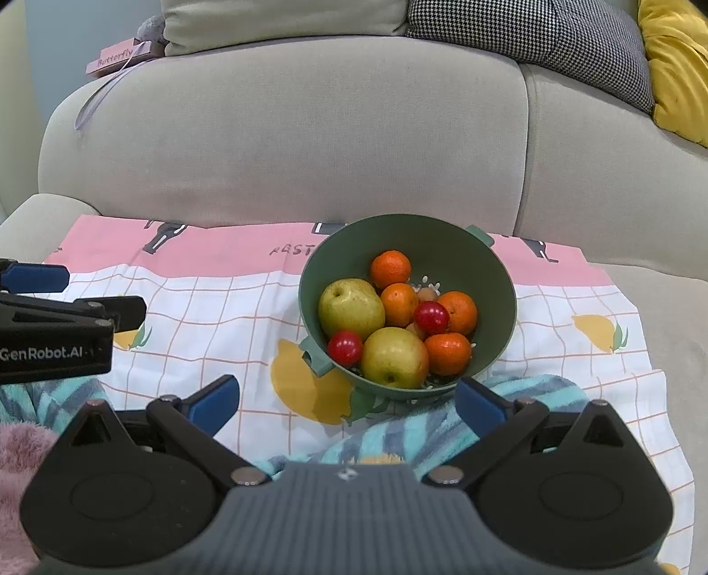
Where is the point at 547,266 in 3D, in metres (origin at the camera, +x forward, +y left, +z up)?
(0.403, -0.264, 0.031)

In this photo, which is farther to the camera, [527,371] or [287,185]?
[287,185]

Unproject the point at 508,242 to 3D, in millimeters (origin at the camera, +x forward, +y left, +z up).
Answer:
(447, -223, 67)

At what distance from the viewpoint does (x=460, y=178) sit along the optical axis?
0.428 metres

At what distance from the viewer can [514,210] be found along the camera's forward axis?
1.450 ft

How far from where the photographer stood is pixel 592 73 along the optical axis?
339 mm

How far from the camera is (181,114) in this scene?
0.404 meters

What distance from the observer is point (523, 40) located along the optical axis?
0.338 meters

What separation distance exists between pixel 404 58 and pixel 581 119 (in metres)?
0.278

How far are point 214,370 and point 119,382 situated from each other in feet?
0.383

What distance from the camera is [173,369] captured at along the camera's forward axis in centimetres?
30.5

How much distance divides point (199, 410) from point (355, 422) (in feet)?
0.590

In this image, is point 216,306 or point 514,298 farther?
point 216,306

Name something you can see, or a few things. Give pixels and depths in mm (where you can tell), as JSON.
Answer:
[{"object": "yellow cushion", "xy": [675, 65]}, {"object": "teal striped towel", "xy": [398, 427], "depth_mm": 175}, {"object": "green bowl", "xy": [443, 239], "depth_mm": 332}, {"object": "houndstooth cushion", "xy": [532, 38]}]

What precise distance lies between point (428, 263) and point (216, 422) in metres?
0.289

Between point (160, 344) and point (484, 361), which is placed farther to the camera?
point (160, 344)

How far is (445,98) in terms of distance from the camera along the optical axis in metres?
0.385

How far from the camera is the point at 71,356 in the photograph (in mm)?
88
